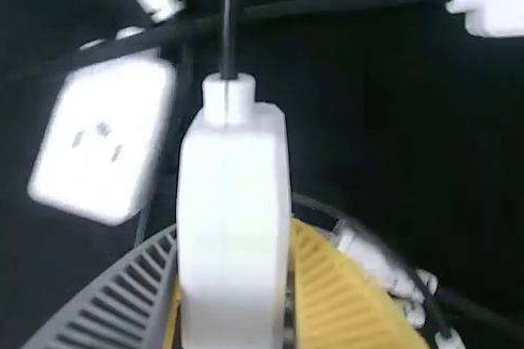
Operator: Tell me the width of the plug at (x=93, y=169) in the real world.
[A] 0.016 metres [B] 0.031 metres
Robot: B
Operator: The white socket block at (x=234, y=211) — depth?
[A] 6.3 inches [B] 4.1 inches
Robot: B
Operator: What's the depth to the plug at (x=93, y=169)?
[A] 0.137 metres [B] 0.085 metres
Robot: A
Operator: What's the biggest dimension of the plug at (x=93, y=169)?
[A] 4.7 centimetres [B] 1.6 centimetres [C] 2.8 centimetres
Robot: A
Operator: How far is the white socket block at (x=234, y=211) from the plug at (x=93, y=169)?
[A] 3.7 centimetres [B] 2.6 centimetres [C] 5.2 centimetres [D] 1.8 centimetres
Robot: C
